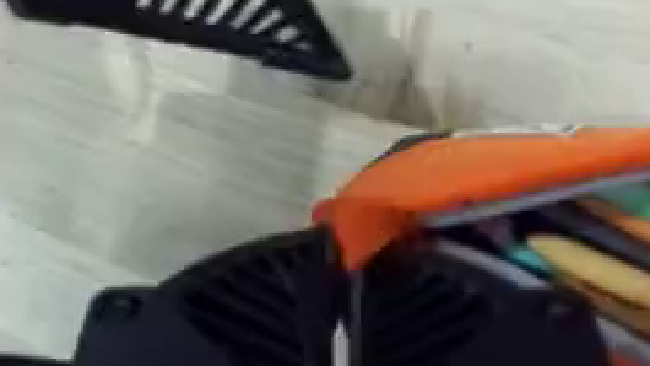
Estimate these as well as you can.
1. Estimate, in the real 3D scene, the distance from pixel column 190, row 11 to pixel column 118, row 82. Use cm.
14.4 cm
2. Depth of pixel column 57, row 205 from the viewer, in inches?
15.4 in
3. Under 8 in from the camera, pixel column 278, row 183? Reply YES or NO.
NO
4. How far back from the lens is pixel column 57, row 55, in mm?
406 mm
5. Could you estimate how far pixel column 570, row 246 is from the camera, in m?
0.265 m
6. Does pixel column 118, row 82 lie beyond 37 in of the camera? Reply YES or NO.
NO
